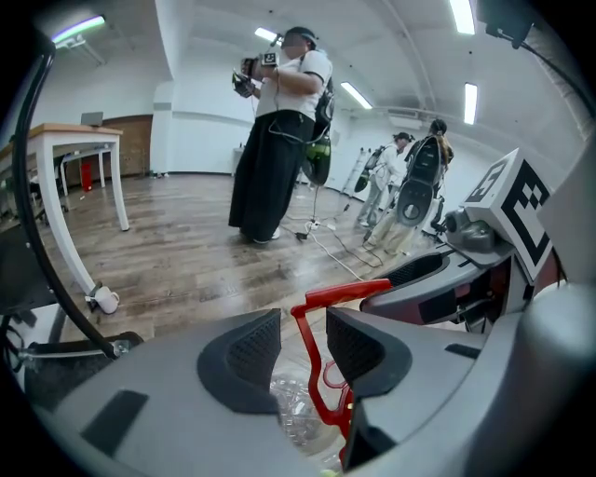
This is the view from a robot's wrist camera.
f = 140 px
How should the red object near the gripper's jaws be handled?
It should be gripped gently but securely by its slender frame, so that it neither bends nor slips.

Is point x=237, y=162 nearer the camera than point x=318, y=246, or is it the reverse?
Point x=318, y=246

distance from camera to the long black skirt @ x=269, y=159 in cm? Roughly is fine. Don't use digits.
Seventy-five centimetres

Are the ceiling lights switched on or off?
The ceiling lights that are visible are switched on.

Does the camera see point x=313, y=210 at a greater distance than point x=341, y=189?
No

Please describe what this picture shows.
The picture shows a wide-angle view past a grey gripper with dark pads and a red object near its jaws, looking into a white-walled room with a wood-look floor, where several people wearing backpack-like gear are standing near tables and cables.

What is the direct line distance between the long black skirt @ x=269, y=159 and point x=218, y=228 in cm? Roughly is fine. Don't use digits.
Seventy-three centimetres

